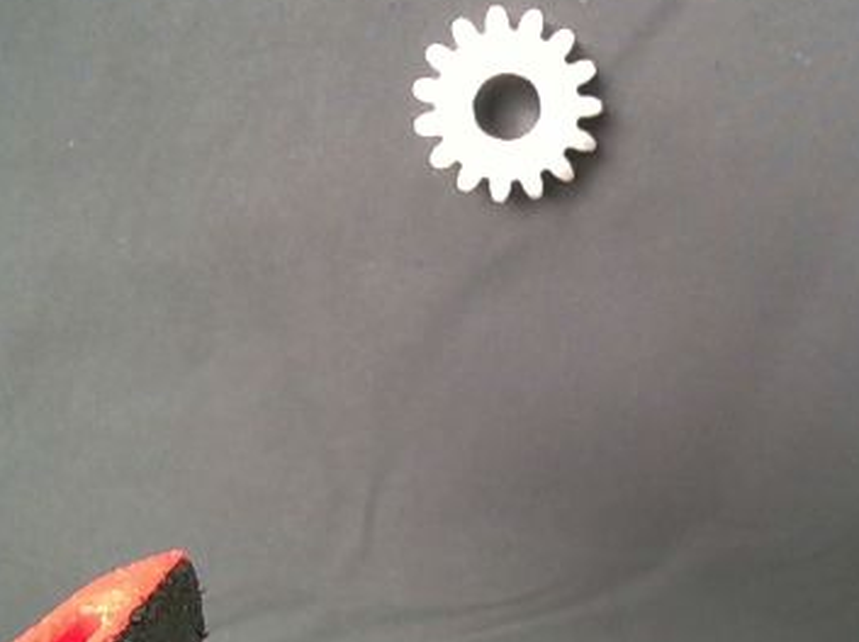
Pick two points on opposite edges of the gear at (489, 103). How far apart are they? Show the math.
Actual size ≈ 3.8 cm
Edge pixels: (427, 103), (599, 103)
Apparent size = 599 - 427 = 172 px
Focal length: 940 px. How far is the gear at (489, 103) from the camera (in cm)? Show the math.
Depth = focal length × actual size / apparent size = 940 × 3.8 / 172 = 20.8 cm
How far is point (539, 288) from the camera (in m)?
0.240
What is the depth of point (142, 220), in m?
0.237
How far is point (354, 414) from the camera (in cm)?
25.0
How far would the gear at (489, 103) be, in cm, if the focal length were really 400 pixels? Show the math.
Depth = focal length × actual size / apparent size = 400 × 3.8 / 172 = 8.8 cm
